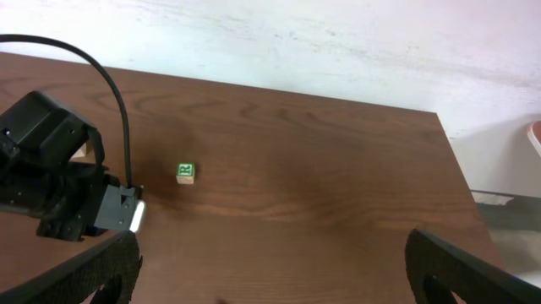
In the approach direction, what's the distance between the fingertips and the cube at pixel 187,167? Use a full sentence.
Counting only the direction the gripper points, the cube at pixel 187,167 is ahead of the jaw tips by 38.5 cm.

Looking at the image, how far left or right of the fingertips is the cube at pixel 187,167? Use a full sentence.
I need to move sideways to line up with the cube at pixel 187,167, and the move is 15.5 cm to the left.

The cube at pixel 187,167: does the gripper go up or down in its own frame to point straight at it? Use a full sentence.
For pointing at the cube at pixel 187,167, the required vertical shift in the gripper's frame is down.

